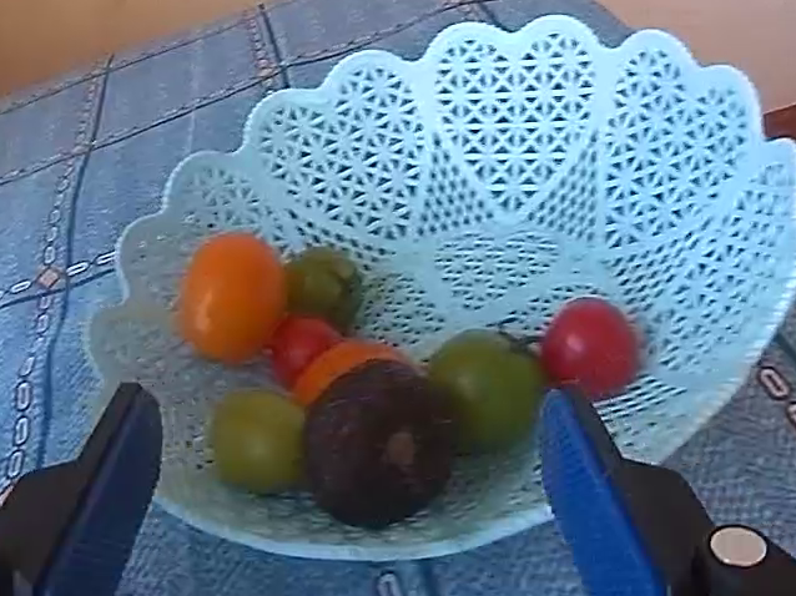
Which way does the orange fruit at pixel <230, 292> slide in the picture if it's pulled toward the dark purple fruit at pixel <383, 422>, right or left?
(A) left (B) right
B
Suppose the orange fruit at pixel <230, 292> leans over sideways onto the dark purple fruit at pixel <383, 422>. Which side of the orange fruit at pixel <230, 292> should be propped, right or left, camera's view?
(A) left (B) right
B
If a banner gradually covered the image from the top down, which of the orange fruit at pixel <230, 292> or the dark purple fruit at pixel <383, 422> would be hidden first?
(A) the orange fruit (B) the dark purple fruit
A
